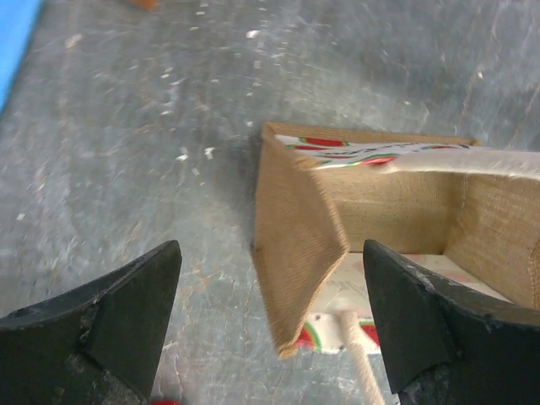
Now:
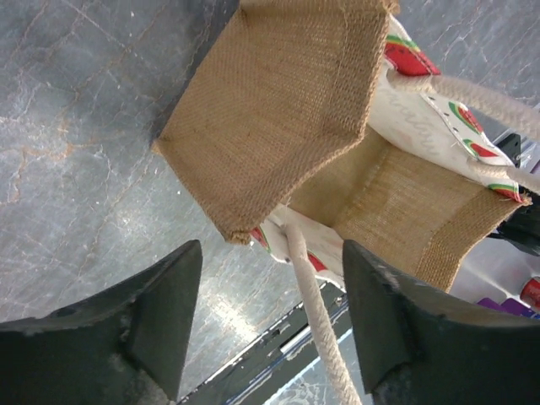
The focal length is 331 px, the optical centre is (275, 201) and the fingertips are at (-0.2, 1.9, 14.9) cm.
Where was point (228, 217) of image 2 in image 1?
[279, 335]
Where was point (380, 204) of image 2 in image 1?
[474, 224]
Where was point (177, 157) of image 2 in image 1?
[263, 269]
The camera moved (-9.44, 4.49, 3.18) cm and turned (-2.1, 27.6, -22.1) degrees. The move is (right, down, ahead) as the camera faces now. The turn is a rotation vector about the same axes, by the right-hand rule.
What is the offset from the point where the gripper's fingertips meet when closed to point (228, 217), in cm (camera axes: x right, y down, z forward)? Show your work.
Match in image 1: (279, 335)
Lens distortion: small
Corrected for the turn = (279, 335) rotated by (2.1, -27.6, 22.1) degrees = (53, 298)
Shift in x = 53 - 228 = -175 px
Pixels from centre = 53 - 275 = -222 px
Depth = (focal length × move right - pixels from centre × move ahead) / shift = (331 × (-9.44) - (-222) × 3.18) / (-175) = (-3124.64 - (-705.96)) / (-175) = -2418.68 / (-175) = 13.8 cm
Right of the camera = (x - centre x) × depth / focal length = (228 - 275) × 13.8 / 331 = -2.0 cm
Down from the camera = (y - centre y) × depth / focal length = (217 - 201) × 13.8 / 331 = 0.7 cm
Offset = (right, down, depth) - fingertips = (-2.0, 0.7, 13.8) - (-0.2, 1.9, 14.9) = (-1.8, -1.2, -1.1) cm
Would closing now pinch that exact spot? maybe
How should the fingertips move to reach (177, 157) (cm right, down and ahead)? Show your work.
Match in image 1: (263, 269)
Lens distortion: small
Corrected for the turn = (263, 269) rotated by (2.1, -27.6, 22.1) degrees = (63, 222)
Shift in x = 63 - 177 = -114 px
Pixels from centre = 63 - 275 = -212 px
Depth = (focal length × move right - pixels from centre × move ahead) / shift = (331 × (-9.44) - (-212) × 3.18) / (-114) = (-3124.64 - (-674.16)) / (-114) = -2450.48 / (-114) = 21.5 cm
Right of the camera = (x - centre x) × depth / focal length = (177 - 275) × 21.5 / 331 = -6.4 cm
Down from the camera = (y - centre y) × depth / focal length = (157 - 201) × 21.5 / 331 = -2.9 cm
Offset = (right, down, depth) - fingertips = (-6.4, -2.9, 21.5) - (-0.2, 1.9, 14.9) = (-6.2, -4.8, 6.6) cm
Would closing now pinch that exact spot? no
